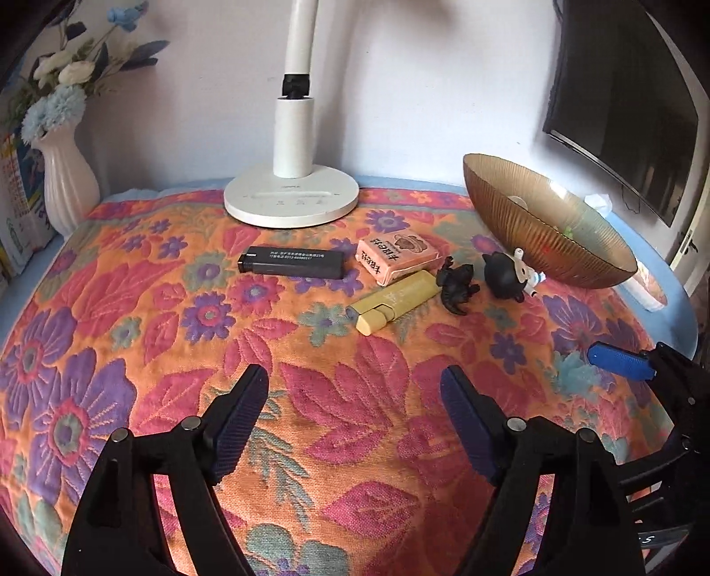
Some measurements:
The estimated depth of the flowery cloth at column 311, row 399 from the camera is 0.136 m.
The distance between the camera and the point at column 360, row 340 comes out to 0.167 m.
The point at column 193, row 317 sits 0.163 m from the camera.
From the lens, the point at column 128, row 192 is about 0.264 m away.
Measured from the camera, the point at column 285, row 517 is 0.089 m away.
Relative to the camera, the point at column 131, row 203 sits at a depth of 0.259 m.
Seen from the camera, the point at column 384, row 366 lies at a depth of 0.156 m.
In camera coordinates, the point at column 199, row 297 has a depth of 0.176 m.
